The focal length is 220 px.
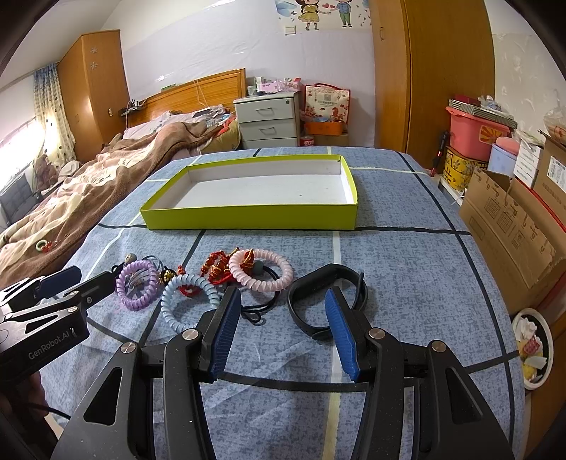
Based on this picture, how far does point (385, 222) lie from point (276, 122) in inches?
50.31

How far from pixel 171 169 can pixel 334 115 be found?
1399 mm

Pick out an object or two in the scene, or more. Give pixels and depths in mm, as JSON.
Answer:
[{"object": "black wristband", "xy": [315, 281], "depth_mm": 167}, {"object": "blue checked bedcover", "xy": [406, 276], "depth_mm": 172}, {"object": "green tray", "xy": [247, 218], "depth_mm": 234}]

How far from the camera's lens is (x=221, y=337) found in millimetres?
79

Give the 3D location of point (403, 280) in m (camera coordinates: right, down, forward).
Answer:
(0.108, 0.038, 0.169)

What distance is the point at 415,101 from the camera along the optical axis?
28.66 inches

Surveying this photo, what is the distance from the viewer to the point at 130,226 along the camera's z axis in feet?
0.93

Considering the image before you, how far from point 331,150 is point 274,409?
43.8 cm

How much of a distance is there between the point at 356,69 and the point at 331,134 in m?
0.63

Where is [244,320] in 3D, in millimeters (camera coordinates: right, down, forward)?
(-29, 65, 161)

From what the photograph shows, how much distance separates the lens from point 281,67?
1363 millimetres

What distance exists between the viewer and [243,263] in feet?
0.60

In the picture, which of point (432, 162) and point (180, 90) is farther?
point (180, 90)

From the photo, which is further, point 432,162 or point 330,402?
point 432,162

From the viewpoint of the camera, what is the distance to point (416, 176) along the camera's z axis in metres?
0.32

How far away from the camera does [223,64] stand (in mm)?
1395

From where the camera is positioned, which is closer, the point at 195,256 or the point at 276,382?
the point at 276,382

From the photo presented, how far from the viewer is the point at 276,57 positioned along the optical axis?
1312mm
